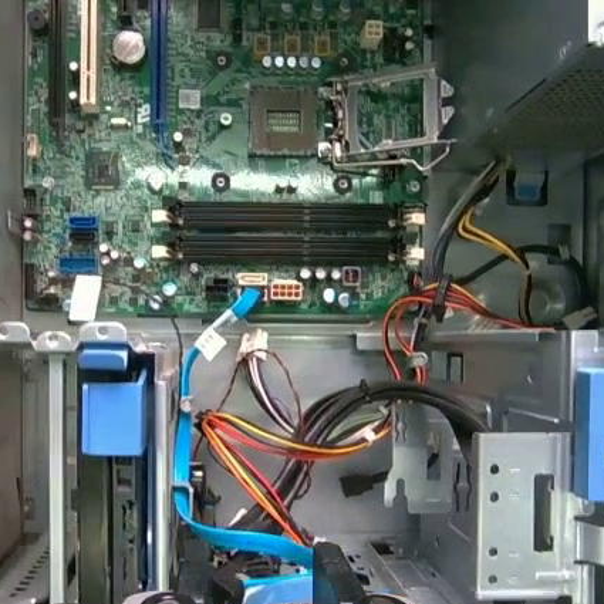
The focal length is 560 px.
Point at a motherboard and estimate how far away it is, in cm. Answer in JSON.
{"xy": [222, 148], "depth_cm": 34.2}
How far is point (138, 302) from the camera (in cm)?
34.2
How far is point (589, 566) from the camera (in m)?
0.202
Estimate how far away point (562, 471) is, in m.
0.201
